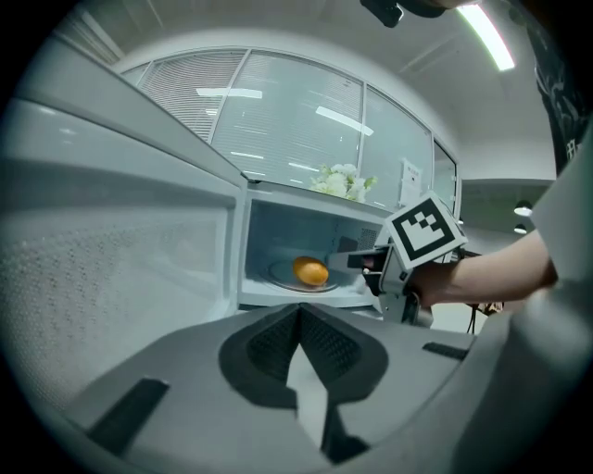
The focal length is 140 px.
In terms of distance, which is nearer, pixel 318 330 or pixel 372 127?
pixel 318 330

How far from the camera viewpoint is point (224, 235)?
0.18 m

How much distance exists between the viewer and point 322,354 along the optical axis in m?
0.07

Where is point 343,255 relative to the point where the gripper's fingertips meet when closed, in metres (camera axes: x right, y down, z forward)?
(0.058, -0.025, 0.083)

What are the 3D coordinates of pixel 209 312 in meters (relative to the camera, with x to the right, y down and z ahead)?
(-0.116, 0.101, 0.154)

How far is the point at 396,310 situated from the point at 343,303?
0.17 m

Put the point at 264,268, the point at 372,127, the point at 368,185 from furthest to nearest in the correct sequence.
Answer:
the point at 372,127
the point at 264,268
the point at 368,185

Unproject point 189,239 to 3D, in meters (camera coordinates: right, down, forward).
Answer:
(-0.098, 0.003, 0.109)

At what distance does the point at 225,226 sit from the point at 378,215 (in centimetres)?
29.1

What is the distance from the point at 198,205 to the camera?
11.3 cm

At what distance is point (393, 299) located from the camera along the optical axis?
0.15 m

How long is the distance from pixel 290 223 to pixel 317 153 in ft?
2.19

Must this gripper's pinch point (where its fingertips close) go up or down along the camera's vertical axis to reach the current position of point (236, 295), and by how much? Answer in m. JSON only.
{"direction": "down", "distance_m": 0.056}

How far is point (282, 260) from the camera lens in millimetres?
463

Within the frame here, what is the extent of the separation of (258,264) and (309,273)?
174 millimetres

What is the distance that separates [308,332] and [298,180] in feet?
3.01

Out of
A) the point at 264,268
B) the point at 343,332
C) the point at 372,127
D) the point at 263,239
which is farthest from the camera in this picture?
the point at 372,127

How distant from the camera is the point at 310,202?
24.5cm

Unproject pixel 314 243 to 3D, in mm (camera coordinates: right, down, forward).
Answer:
(68, 26, 551)

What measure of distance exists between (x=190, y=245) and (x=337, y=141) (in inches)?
44.64

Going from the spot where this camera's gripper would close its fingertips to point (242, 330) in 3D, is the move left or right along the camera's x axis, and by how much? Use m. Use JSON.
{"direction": "left", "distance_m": 0.036}

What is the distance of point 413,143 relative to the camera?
41.20 inches

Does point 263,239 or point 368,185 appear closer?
point 368,185

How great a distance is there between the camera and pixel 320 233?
54.5 cm

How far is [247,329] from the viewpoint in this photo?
0.06 m

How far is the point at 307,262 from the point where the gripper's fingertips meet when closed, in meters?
0.20

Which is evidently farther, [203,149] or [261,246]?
[261,246]
